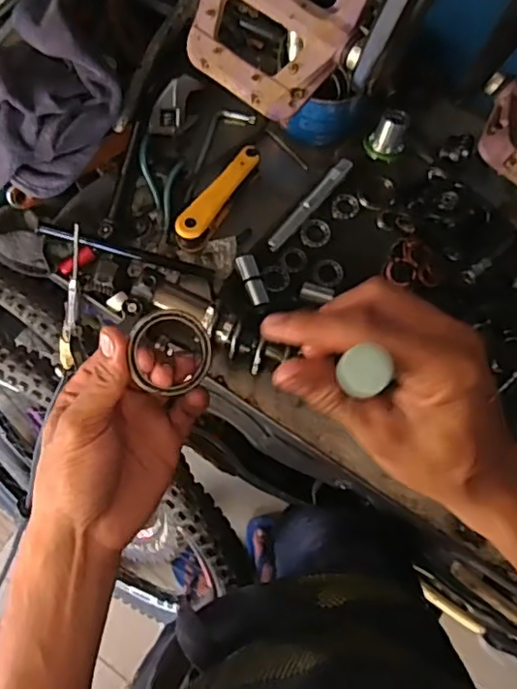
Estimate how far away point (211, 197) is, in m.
0.616
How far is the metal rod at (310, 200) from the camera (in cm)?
64.3
